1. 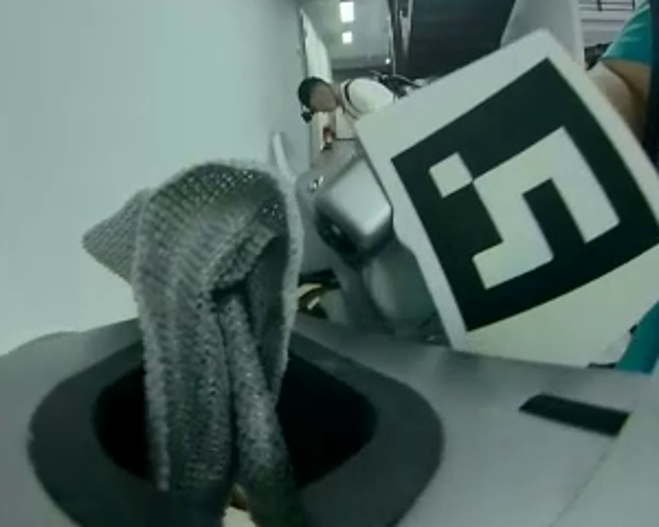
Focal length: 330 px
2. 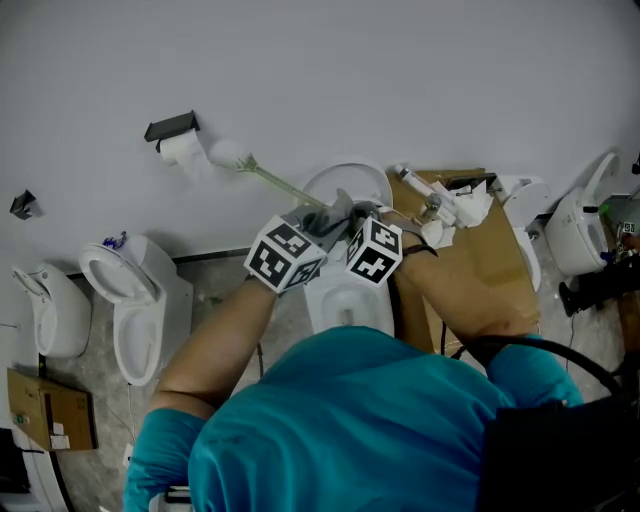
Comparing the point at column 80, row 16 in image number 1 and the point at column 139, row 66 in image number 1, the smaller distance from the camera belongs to the point at column 80, row 16 in image number 1.
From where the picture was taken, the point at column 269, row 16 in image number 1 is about 1.86 m away.
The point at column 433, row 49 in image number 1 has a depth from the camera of 3.37 m.
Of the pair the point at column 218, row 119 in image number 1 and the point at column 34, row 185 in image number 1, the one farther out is the point at column 218, row 119 in image number 1.
